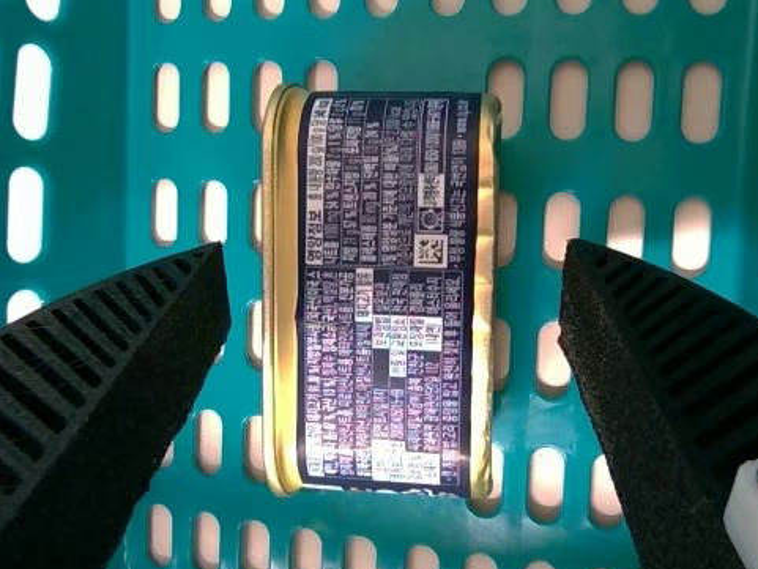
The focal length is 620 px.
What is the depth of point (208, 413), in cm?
20.0
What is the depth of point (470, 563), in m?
0.188
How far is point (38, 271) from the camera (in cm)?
17.3
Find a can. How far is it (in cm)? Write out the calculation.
Pixel: (388, 298)
Edge pixels: (376, 491), (381, 94)
Apparent size = sqrt((381 - 376)^2 + (491 - 94)^2) = 397 px
Physical size: about 8.8 cm
Distance = focal length * physical size / apparent size = 620 * 8.8 / 397 = 13.7 cm
